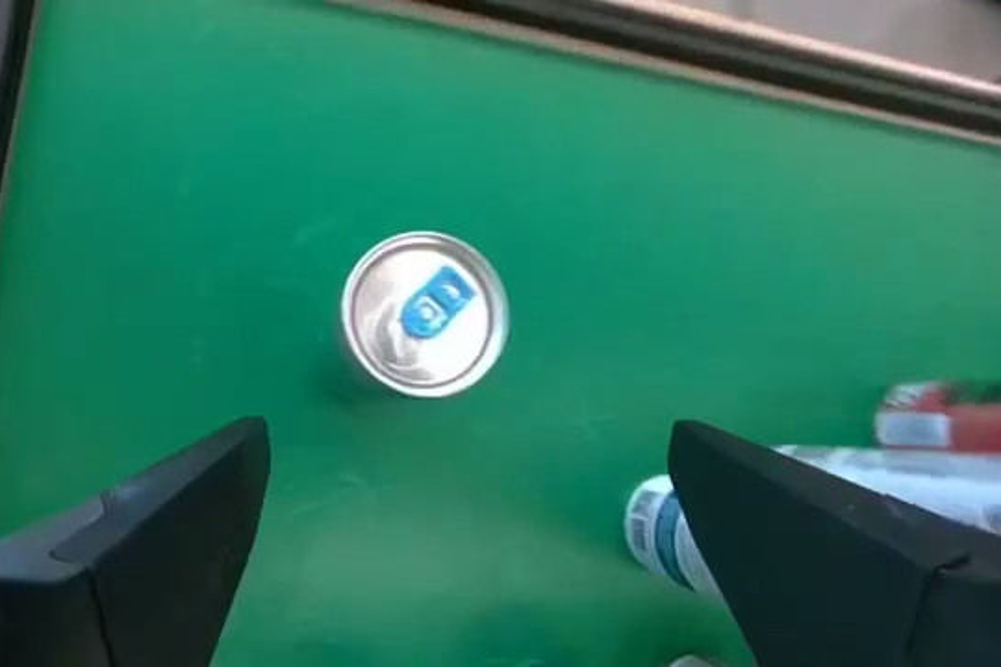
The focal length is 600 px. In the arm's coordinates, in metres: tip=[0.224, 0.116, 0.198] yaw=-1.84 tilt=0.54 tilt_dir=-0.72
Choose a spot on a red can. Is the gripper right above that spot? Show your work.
Red can: at (937, 415)
Where the gripper would land: (337, 428)
Error right in the image ≈ 0.338 m
Error up in the image ≈ 0.005 m
Image right, in the arm's axes = (cos(yaw), sin(yaw)) = (cos(-1.84), sin(-1.84)) = (-0.266, -0.964)
Image up, in the arm's axes = (-sin(yaw), cos(yaw)) = (0.964, -0.266)
Move = error right * image right + error up * image up = 0.338 * (-0.266, -0.964) + 0.005 * (0.964, -0.266) = (-0.085, -0.327) m
Target = tip + move = (0.224, 0.116) + (-0.085, -0.327) = (0.139, -0.211) m
Distance to move = sqrt((-0.085)^2 + (-0.327)^2) = 0.338 m
Lined up (within 0.02 m)? 0.338 >= 0.02, so no
